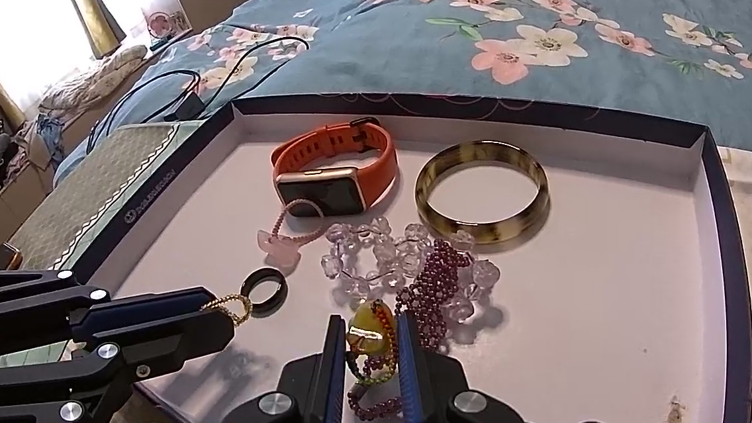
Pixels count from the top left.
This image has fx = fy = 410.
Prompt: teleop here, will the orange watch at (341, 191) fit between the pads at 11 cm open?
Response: Yes.

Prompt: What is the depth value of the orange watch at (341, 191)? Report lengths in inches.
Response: About 7.4 in.

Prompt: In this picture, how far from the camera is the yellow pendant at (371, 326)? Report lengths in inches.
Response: About 4.8 in.

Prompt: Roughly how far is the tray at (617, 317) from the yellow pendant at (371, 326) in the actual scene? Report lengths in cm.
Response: About 9.1 cm.

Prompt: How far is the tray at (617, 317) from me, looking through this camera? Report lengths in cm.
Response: About 12.7 cm.

